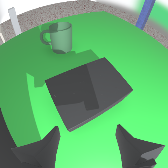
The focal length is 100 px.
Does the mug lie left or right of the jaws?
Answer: left
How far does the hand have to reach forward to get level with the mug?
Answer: approximately 7.1 in
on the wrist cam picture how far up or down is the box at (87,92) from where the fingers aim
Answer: up by 0.8 in
